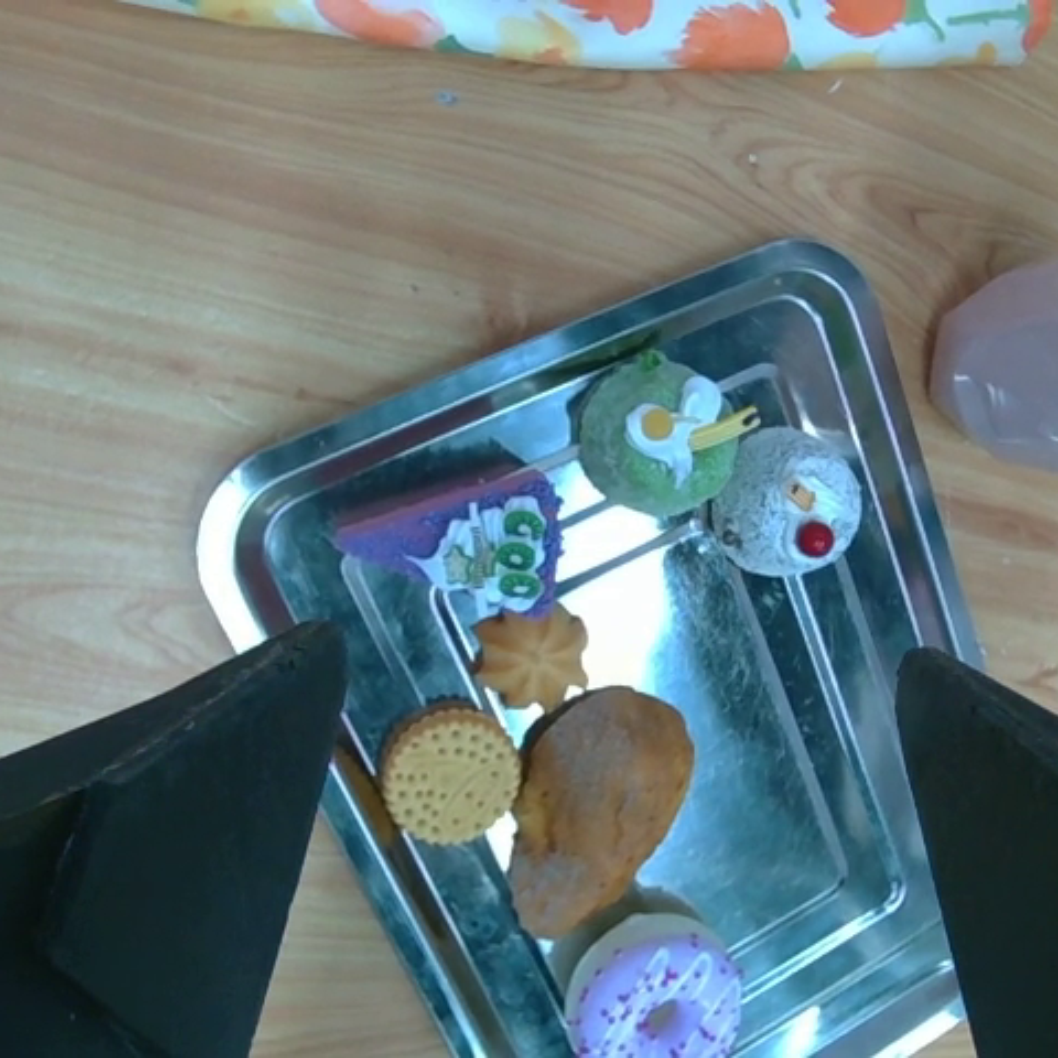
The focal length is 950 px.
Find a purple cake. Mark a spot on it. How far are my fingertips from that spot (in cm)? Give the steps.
Where the fingertips would meet: pixel (618, 657), depth ≈ 14.9 cm
Purple cake: pixel (472, 538), depth ≈ 29.5 cm
Ahead = object depth - fingertip depth = 29.5 - 14.9 = 14.6 cm
Right of the fingertips ≈ -4.6 cm
Down from the fingertips ≈ -1.9 cm
Straight-line distance = √(ahead² + right² + down²) = √(14.6² + (-4.6)² + (-1.9)²) = 15.4 cm
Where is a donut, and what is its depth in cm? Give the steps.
Pixel: (655, 986)
Edge pixels: (569, 985), (741, 985)
Apparent size = 741 - 569 = 172 px
Actual size ≈ 6.6 cm
Distance = focal length · actual size / apparent size = 950 · 6.6 / 172 = 36.5 cm
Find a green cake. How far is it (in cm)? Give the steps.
Pixel: (662, 483)
Edge pixels: (587, 401), (729, 478)
Apparent size = √((729 - 587)² + (478 - 401)²) = 162 px
Actual size ≈ 5.5 cm
Distance = focal length · actual size / apparent size = 950 · 5.5 / 162 = 32.3 cm
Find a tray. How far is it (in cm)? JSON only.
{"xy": [790, 854], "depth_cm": 39.6}
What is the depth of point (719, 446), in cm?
32.4
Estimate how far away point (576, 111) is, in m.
0.324
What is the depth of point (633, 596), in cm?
35.7
